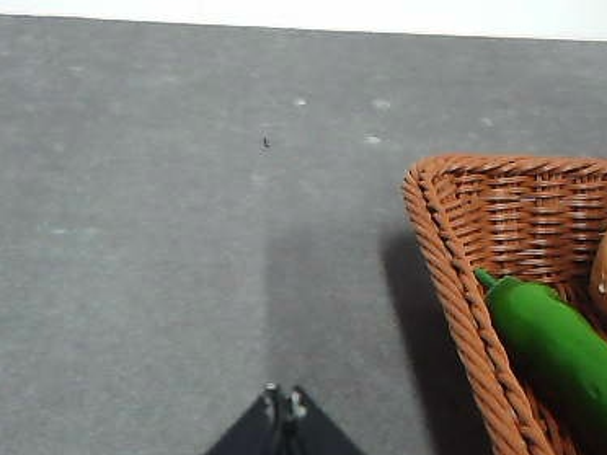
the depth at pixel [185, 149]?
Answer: It's about 49.0 centimetres away.
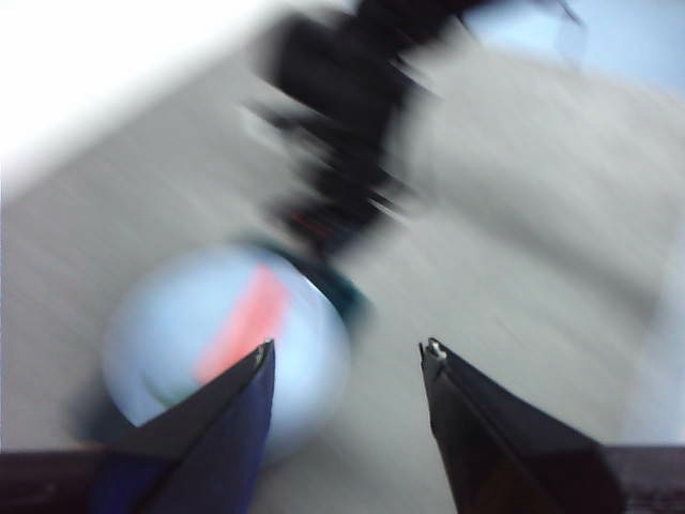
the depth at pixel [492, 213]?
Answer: It's about 59.2 centimetres away.
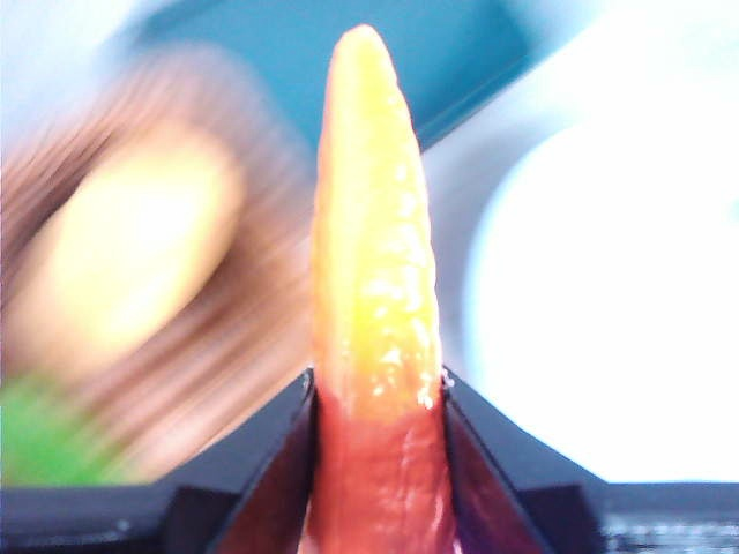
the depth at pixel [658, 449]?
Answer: It's about 33.4 centimetres away.
